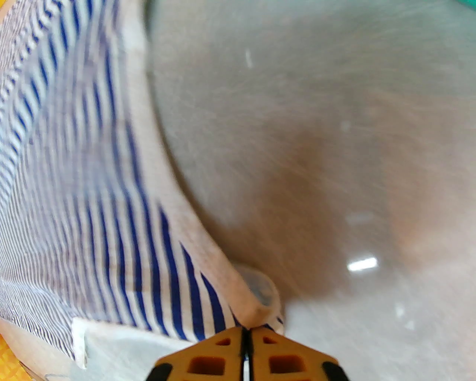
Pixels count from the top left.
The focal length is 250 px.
The striped garment located at x=92, y=204, left of the hand or right of it? Answer: left
Check the wrist cam and decide if the hand goes up or down to aim at the striped garment located at x=92, y=204. Answer: up
